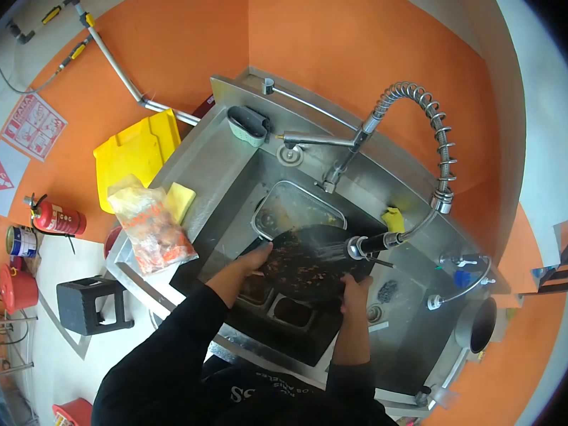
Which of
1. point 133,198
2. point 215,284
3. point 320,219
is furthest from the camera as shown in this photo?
point 320,219

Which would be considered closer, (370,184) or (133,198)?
(133,198)

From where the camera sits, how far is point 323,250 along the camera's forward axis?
0.627 metres

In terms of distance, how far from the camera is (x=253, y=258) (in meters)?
0.560

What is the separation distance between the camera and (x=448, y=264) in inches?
25.18

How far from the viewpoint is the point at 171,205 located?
567 millimetres

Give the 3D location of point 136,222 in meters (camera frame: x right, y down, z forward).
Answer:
(-0.401, 0.023, 0.495)

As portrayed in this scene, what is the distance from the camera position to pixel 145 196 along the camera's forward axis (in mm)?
497

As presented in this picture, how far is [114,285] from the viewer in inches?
38.41

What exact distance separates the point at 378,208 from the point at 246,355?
1.962 ft

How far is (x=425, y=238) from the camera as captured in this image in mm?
707

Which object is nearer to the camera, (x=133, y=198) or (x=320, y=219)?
(x=133, y=198)

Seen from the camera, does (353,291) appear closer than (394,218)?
Yes

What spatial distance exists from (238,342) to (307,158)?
0.590 metres

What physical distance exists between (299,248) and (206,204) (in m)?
0.320

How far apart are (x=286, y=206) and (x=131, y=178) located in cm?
53.9

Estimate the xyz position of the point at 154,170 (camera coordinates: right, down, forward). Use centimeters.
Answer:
(-50.1, -16.8, 73.1)

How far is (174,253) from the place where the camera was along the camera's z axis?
1.729 ft

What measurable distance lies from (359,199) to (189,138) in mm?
578

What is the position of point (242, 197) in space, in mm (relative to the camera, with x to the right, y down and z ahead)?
(-173, -66, 907)

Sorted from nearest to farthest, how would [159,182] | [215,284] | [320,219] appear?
1. [215,284]
2. [159,182]
3. [320,219]

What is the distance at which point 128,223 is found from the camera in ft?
1.622

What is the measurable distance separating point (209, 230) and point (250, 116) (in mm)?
491
